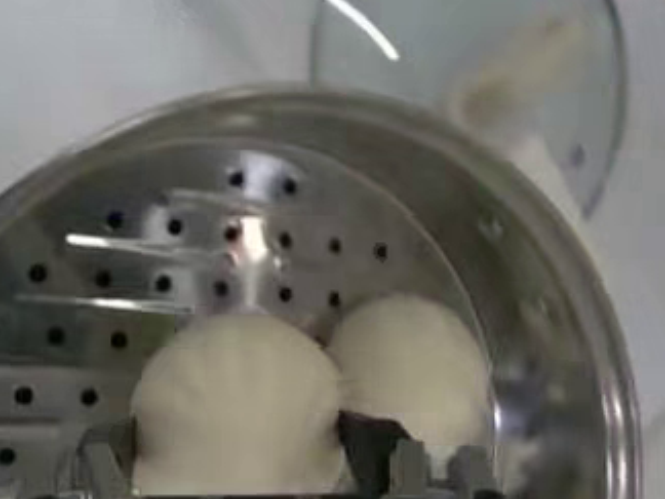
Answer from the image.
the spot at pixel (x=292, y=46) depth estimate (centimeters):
45.6
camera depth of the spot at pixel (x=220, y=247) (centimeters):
27.7
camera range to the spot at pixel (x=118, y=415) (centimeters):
25.4
